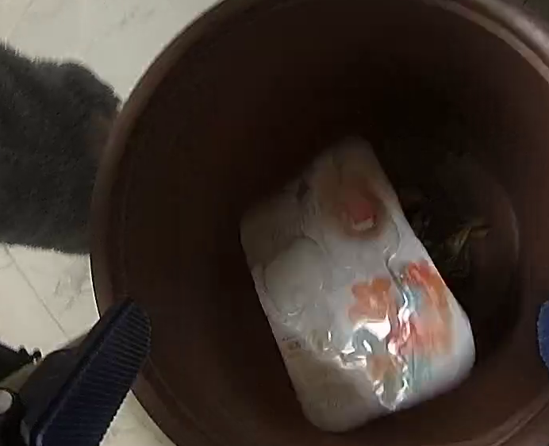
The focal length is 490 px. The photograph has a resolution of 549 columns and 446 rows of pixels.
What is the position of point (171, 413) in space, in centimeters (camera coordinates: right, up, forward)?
(-5.2, -9.4, 22.4)

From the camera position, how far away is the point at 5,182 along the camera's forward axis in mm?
304

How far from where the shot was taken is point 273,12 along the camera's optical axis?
0.734ft

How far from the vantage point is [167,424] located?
222 mm

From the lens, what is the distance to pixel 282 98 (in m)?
0.295

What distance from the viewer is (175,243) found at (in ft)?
0.938

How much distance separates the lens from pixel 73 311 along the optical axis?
721mm

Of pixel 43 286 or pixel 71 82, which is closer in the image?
pixel 71 82

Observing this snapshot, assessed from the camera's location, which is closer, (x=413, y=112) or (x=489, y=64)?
(x=489, y=64)

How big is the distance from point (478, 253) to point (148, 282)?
0.821 ft

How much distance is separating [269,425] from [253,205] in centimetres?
15.3

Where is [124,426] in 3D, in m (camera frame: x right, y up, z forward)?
(-0.223, -0.297, 0.646)

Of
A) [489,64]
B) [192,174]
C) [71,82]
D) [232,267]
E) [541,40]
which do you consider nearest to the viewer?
[541,40]

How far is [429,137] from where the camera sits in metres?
0.365

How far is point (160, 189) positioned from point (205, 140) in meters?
0.040

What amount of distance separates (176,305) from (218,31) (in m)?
0.153

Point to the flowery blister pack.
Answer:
(358, 284)

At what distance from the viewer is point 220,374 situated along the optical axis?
279 millimetres
